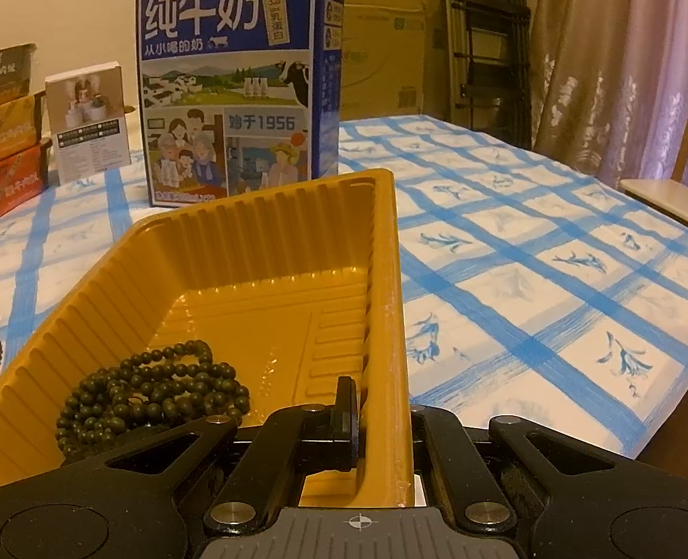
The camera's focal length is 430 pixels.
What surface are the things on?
A cloth-covered table
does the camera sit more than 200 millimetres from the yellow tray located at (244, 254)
yes
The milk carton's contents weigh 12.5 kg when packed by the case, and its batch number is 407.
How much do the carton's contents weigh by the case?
They weigh 12.5 kg by the case.
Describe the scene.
A black gripper is at the rim of a yellow plastic tray holding a string of dark beads. The tray sits on a table with a blue and white patterned cloth, and a blue carton with Chinese text stands behind it. Other boxes are to the left, and a curtain hangs in the background on the right.
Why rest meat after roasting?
Resting lets the juices settle back through the meat, so less runs out when it is carved.
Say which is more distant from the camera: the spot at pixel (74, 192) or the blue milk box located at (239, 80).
the spot at pixel (74, 192)
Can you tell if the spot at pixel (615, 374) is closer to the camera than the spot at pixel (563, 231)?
yes
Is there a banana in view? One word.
No
